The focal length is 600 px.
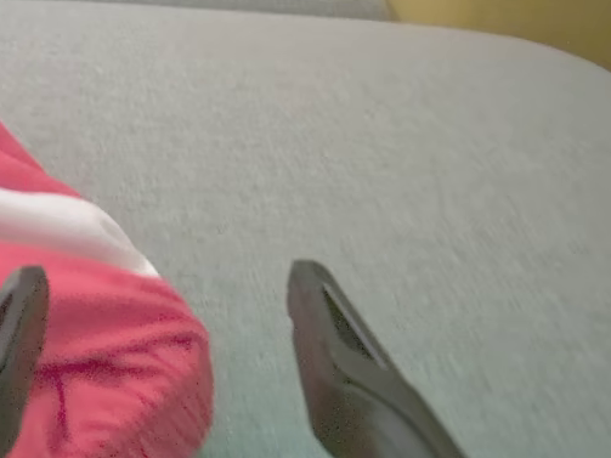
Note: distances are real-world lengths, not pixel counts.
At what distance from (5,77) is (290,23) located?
0.644ft

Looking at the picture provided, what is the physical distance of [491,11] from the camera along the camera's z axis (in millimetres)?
584

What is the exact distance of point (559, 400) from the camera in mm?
194

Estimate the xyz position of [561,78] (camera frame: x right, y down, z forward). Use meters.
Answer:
(0.153, -0.093, 0.413)

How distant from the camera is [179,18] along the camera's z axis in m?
0.368

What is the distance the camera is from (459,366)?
194 mm

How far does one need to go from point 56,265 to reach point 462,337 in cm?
13.1

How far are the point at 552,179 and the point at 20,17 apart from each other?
0.966ft

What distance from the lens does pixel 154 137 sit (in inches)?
9.65

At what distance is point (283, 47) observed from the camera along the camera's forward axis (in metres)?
0.355

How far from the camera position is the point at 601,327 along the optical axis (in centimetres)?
22.3

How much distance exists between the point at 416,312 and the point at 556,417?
4.7 centimetres

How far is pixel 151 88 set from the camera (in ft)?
0.917

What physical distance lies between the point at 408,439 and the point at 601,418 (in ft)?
0.458

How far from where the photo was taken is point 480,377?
19.4cm

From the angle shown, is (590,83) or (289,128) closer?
(289,128)

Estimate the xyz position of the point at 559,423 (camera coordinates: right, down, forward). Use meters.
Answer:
(0.070, 0.055, 0.188)

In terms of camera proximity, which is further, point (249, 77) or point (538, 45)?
point (538, 45)

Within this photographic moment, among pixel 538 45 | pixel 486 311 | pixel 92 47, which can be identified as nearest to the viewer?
pixel 486 311

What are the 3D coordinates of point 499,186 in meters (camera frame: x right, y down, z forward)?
(0.079, -0.018, 0.277)

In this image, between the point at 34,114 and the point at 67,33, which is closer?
the point at 34,114

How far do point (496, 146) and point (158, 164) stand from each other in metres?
0.162

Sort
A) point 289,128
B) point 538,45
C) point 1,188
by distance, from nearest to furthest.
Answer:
point 1,188
point 289,128
point 538,45
